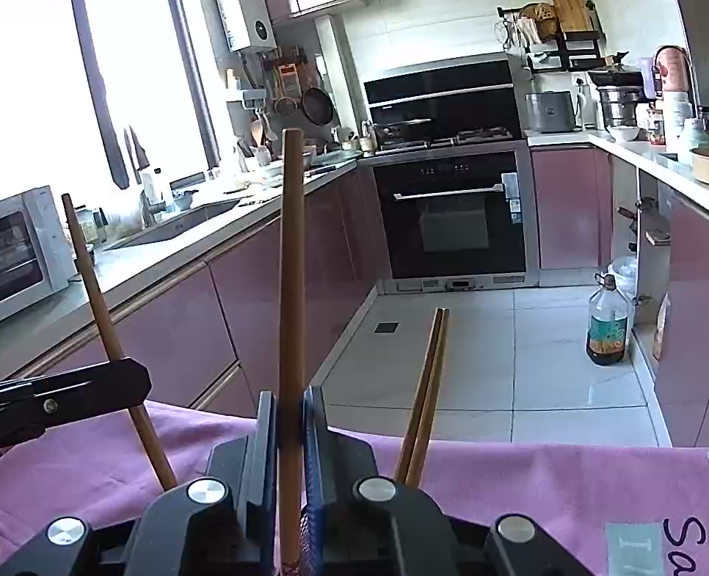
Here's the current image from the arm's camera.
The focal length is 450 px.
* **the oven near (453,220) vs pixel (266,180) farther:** the oven near (453,220)
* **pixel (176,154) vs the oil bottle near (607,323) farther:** pixel (176,154)
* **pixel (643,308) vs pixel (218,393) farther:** pixel (643,308)
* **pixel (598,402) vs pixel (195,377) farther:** pixel (598,402)
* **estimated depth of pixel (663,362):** 1.12 m
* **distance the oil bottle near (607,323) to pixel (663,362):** 0.40 m
